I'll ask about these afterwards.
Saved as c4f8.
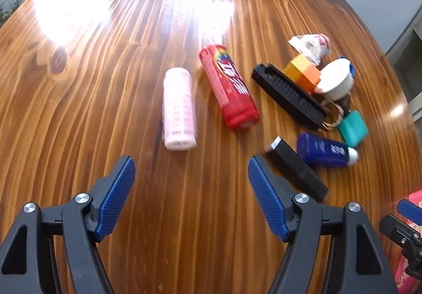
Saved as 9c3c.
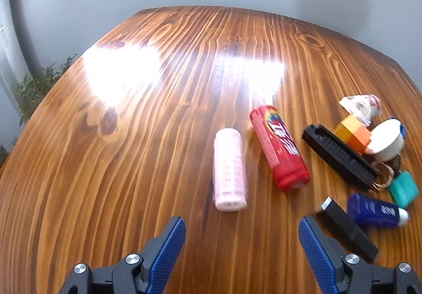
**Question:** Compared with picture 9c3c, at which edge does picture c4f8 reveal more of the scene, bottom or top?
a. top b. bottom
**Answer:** b

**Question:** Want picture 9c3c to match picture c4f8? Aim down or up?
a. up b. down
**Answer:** b

